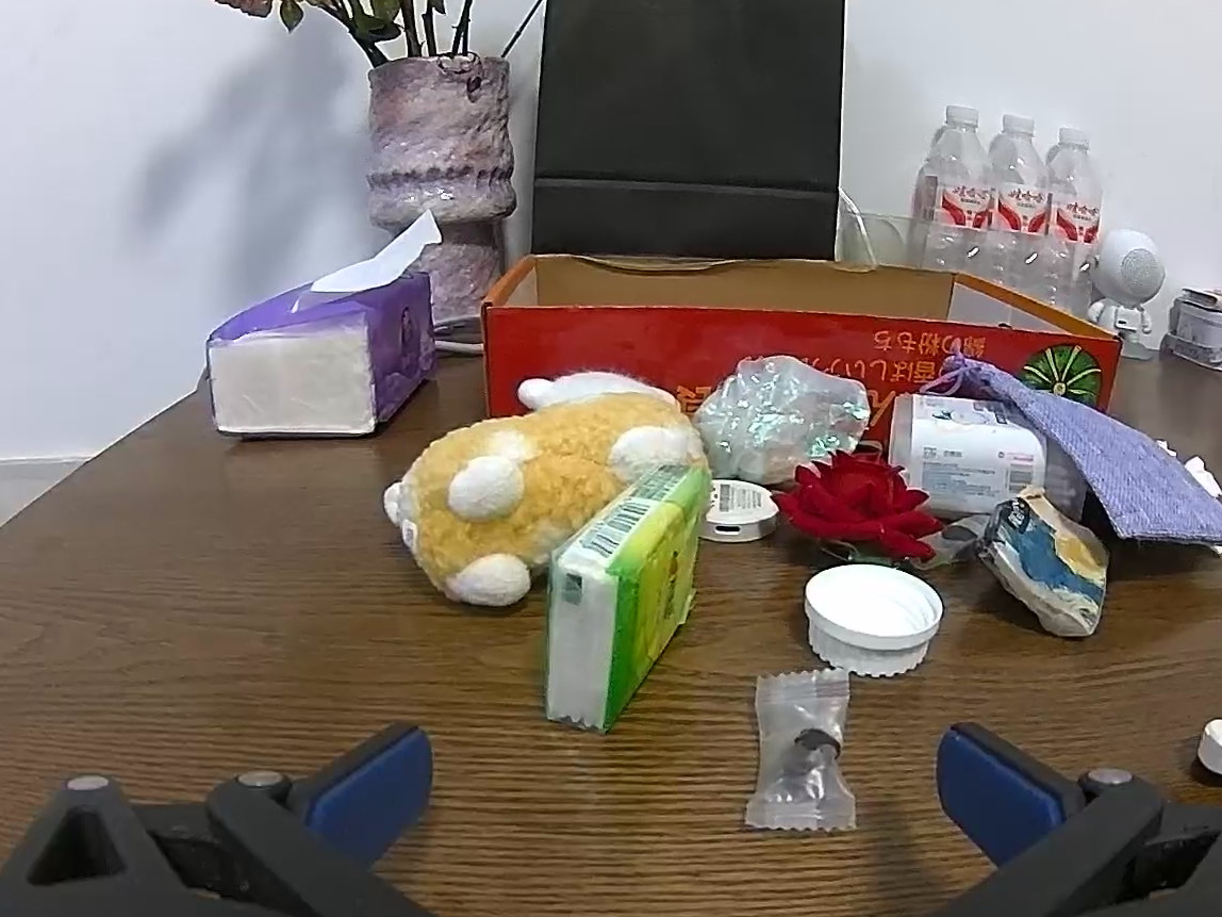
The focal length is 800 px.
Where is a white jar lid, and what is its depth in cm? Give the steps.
Position in the image: (873, 619)
Edge pixels: (807, 620), (942, 620)
Apparent size = 942 - 807 = 135 px
Physical size ≈ 4.0 cm
Depth = focal length · physical size / apparent size = 800 · 4.0 / 135 = 23.7 cm
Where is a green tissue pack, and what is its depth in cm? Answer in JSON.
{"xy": [623, 613], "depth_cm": 18.2}
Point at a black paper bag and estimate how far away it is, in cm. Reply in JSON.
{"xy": [692, 108], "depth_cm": 58.5}
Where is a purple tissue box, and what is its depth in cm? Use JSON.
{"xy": [325, 358], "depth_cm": 37.2}
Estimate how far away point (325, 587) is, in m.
0.26
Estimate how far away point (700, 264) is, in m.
0.55
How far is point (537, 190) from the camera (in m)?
0.60
